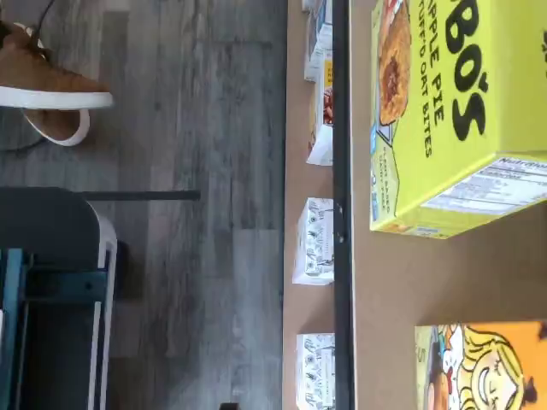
I want to know how far the spot at pixel (161,30) is from the camera.
a) 113.3 cm b) 71.2 cm c) 180.1 cm
a
Give me the direct distance from the spot at pixel (216,116) to the spot at pixel (96,147).
a) 58.0 cm b) 25.7 cm c) 87.1 cm d) 38.7 cm
b
What's the camera depth reading for the spot at pixel (216,116)?
a) 59.6 cm b) 32.5 cm c) 17.7 cm d) 109.5 cm
d
Is the spot at pixel (226,360) less than 40 cm from the camera?
a) Yes b) No
b
distance camera the spot at pixel (96,147)
a) 107.6 cm b) 51.2 cm
a
Find the real distance, not the image one, between the spot at pixel (167,20) and the spot at pixel (226,360).
a) 73.5 cm b) 35.4 cm c) 106.0 cm d) 51.0 cm
a
